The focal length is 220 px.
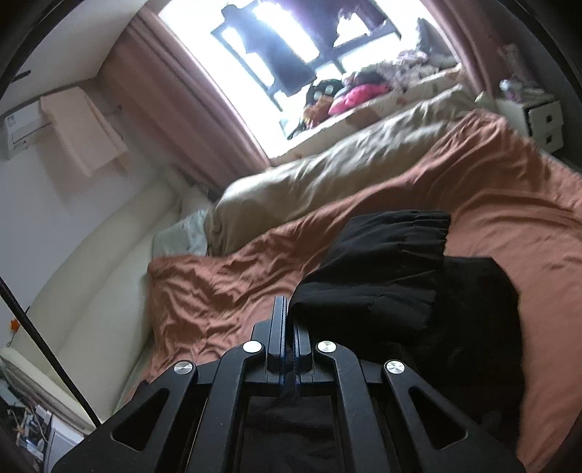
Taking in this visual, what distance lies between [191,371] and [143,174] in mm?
1796

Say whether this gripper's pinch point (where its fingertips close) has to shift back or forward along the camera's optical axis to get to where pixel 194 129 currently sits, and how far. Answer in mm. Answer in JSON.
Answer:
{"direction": "forward", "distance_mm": 1285}

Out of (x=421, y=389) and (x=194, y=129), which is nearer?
(x=421, y=389)

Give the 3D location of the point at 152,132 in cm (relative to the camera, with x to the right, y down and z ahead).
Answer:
(-112.6, -91.7, 145.2)

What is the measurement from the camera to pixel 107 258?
1.052 meters

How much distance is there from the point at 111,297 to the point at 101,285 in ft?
0.308

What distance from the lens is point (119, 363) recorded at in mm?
823

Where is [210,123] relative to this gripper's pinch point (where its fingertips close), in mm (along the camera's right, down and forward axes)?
(-571, -902, 1255)

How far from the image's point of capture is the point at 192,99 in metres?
1.292

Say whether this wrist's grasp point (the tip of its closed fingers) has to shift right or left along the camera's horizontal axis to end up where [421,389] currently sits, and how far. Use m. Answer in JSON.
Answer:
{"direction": "right", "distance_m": 0.042}

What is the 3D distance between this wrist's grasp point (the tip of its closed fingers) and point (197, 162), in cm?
173.6

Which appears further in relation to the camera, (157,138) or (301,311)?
(157,138)

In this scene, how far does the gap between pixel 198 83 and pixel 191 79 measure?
2.37 inches

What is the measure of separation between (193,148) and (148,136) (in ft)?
1.604

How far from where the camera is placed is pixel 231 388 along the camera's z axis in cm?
6.0

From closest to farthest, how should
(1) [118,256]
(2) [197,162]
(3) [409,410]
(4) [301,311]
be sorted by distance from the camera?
(3) [409,410]
(4) [301,311]
(1) [118,256]
(2) [197,162]

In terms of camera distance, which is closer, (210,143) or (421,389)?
(421,389)

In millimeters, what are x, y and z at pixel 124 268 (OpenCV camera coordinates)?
(-1007, 142, 1112)

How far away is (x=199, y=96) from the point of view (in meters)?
1.276

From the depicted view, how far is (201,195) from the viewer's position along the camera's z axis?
1.730 m

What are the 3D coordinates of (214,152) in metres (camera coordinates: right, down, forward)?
(-0.554, -0.672, 1.507)

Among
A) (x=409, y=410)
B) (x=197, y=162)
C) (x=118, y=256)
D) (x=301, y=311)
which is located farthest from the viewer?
(x=197, y=162)

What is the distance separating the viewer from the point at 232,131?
4.612 ft

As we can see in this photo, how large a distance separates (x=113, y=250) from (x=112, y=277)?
0.182 m

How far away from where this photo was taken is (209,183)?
65.44 inches

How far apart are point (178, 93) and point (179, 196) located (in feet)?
2.766

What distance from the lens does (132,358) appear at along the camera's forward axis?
0.896 m
